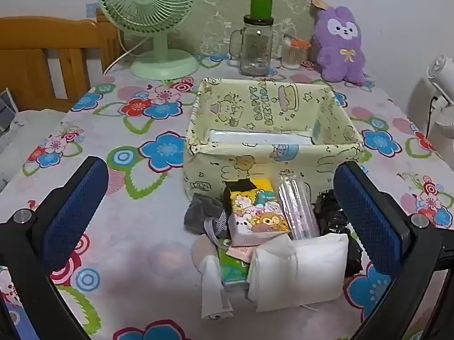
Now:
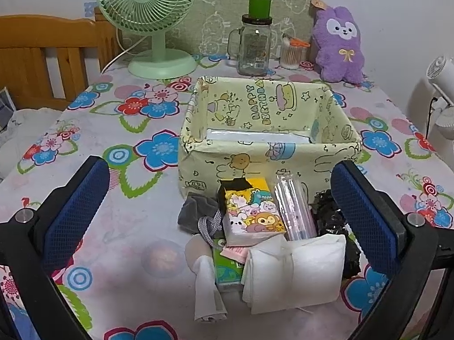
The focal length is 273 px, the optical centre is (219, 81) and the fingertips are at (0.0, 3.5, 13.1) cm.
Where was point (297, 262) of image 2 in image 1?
[301, 261]
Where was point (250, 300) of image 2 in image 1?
[256, 299]
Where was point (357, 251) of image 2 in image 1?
[359, 250]
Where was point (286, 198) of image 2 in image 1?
[290, 199]
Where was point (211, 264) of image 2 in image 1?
[217, 263]
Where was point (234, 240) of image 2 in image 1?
[240, 240]
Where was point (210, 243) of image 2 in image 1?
[216, 243]
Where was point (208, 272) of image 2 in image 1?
[215, 271]
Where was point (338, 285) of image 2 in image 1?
[341, 283]
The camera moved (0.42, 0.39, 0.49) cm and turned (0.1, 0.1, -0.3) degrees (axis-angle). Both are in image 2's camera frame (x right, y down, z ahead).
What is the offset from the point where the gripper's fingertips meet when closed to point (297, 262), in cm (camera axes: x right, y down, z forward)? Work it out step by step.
Match in image 1: (301, 261)
Lens distortion: too large to triangulate
Estimated depth ≈ 17.4 cm
Right of the camera ≈ 6.1 cm
Down from the camera ≈ 14.3 cm
Offset = (right, down, depth) - fingertips = (6.1, 14.3, 17.4) - (0.0, 3.5, 13.1) = (6.1, 10.8, 4.3) cm
Between the fingers? no
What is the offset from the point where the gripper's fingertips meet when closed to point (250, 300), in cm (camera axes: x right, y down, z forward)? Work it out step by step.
Match in image 1: (256, 299)
Lens distortion: too large to triangulate
Estimated depth ≈ 17.4 cm
Right of the camera ≈ 2.7 cm
Down from the camera ≈ 18.6 cm
Offset = (right, down, depth) - fingertips = (2.7, 18.6, 17.4) - (0.0, 3.5, 13.1) = (2.7, 15.1, 4.3) cm
Between the fingers? no
